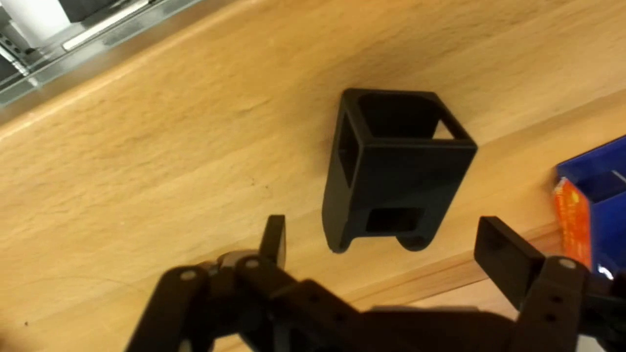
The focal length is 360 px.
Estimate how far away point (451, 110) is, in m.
0.176
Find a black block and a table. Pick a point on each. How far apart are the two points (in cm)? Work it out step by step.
Black block: at (398, 178), depth ≈ 13.9 cm
Table: at (210, 166), depth ≈ 17.9 cm
Offset in the image plane ≈ 8.5 cm
Depth offset = 17.9 - 13.9 = 4.0 cm
Distance = sqrt(offset in the image plane^2 + depth offset^2) = sqrt(8.5^2 + 4.0^2) = 9.4 cm
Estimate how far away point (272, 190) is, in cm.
19.5
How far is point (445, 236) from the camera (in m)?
0.246
